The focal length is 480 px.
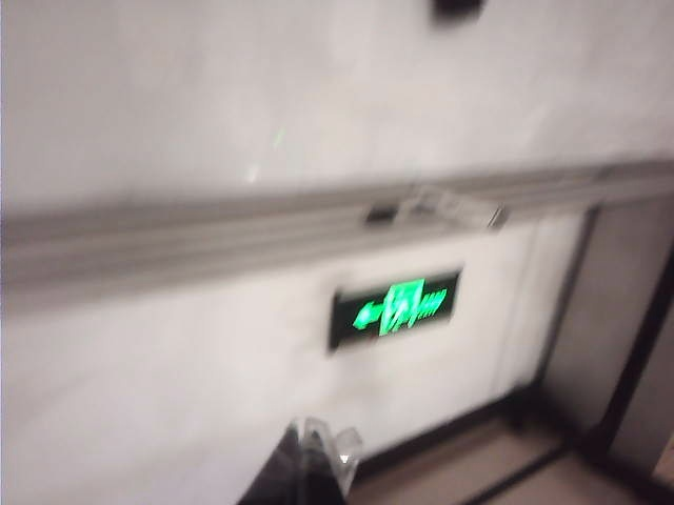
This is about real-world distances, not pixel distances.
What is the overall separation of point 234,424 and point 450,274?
63.6 cm

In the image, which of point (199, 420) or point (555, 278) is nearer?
point (199, 420)

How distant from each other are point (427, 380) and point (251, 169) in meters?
1.073

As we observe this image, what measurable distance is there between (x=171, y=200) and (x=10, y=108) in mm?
138

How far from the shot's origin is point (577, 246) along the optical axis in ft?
4.991

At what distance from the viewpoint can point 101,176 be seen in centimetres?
40.6

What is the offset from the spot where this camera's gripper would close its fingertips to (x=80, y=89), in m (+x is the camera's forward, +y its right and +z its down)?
(0.275, -0.195, -0.164)

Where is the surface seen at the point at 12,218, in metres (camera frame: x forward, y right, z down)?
(0.383, -0.267, -0.028)

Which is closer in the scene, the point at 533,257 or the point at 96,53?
the point at 96,53

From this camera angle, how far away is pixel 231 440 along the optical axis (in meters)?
1.077

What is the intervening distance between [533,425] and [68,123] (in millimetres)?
1803

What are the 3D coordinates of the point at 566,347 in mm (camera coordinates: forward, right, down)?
(1666, 763, 326)

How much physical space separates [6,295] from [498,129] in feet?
1.876

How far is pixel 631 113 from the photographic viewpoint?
777mm

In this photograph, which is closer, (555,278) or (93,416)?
(93,416)

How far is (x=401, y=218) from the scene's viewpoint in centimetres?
55.4

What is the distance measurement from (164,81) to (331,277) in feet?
2.207

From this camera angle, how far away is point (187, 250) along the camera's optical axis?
450 mm

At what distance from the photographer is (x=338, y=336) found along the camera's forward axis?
111.4 centimetres

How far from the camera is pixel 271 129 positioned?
466mm

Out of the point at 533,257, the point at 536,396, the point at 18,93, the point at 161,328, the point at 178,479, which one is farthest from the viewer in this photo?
the point at 536,396

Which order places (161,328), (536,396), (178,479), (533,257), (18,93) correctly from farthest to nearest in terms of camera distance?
1. (536,396)
2. (533,257)
3. (178,479)
4. (161,328)
5. (18,93)

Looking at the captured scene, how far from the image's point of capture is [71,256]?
0.408 m

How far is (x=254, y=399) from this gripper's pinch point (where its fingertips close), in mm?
1024

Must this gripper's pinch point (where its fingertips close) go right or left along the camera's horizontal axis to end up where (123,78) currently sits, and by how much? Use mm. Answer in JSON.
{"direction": "left", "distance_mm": 167}

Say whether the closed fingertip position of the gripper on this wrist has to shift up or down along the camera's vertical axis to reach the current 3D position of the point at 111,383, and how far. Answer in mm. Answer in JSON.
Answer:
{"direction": "down", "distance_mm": 194}

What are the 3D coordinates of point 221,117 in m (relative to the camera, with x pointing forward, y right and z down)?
(0.435, -0.113, -0.124)
